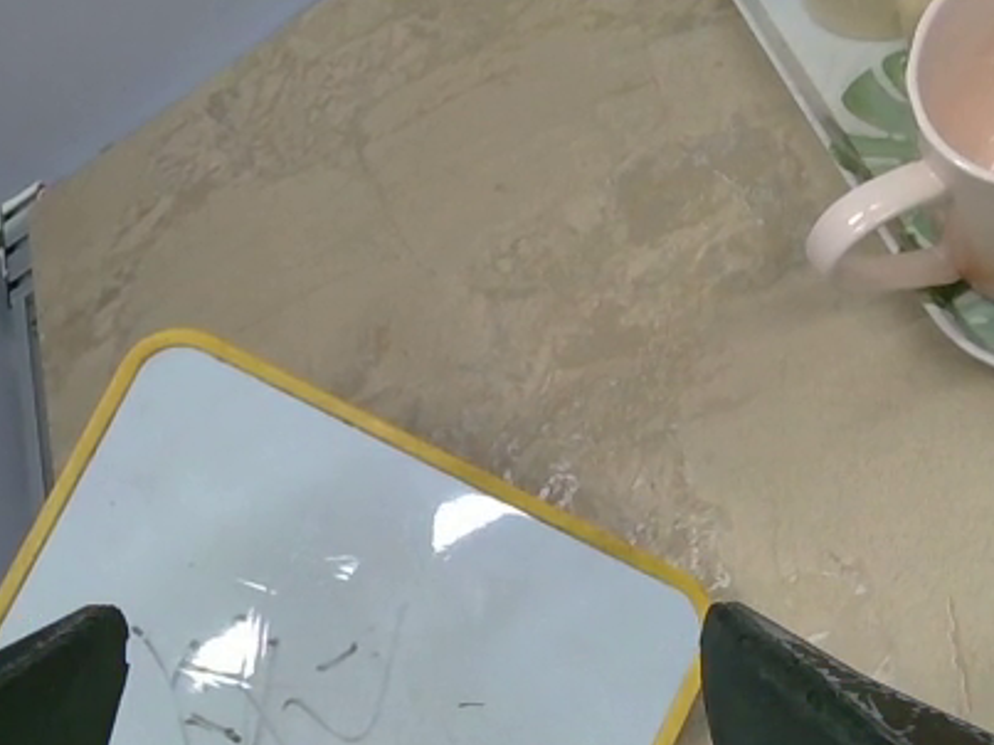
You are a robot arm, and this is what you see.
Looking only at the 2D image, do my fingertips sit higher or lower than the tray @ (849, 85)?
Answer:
lower
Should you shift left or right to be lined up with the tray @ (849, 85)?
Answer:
right
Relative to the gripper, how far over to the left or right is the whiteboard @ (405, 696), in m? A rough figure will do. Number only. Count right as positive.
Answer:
-0.01
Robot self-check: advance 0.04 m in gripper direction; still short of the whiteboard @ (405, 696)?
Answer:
yes
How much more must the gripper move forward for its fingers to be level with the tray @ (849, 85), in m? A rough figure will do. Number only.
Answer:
0.28
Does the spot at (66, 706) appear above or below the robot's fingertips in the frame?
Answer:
below
